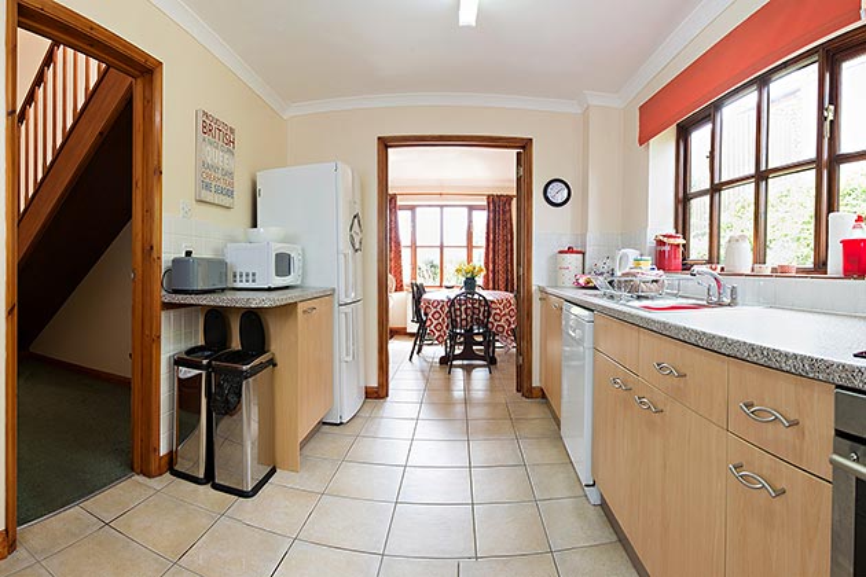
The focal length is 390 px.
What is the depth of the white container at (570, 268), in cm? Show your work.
Endpoints: (570, 245), (570, 286)
Physical size ≈ 31.0 cm
Apparent size = 286 − 245 = 41 px
Depth = focal length × physical size ÷ apparent size = 390 × 31.0 ÷ 41 = 294.9 cm
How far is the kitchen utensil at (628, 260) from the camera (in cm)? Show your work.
Endpoints: (621, 248), (621, 275)
Physical size ≈ 16.0 cm
Apparent size = 275 − 248 = 27 px
Depth = focal length × physical size ÷ apparent size = 390 × 16.0 ÷ 27 = 231.1 cm
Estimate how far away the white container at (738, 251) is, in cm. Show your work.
Endpoints: (738, 233), (738, 274)
Physical size ≈ 19.5 cm
Apparent size = 274 − 233 = 41 px
Depth = focal length × physical size ÷ apparent size = 390 × 19.5 ÷ 41 = 185.5 cm
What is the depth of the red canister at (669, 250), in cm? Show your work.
Endpoints: (669, 232), (669, 272)
Physical size ≈ 24.4 cm
Apparent size = 272 − 232 = 40 px
Depth = focal length × physical size ÷ apparent size = 390 × 24.4 ÷ 40 = 237.9 cm
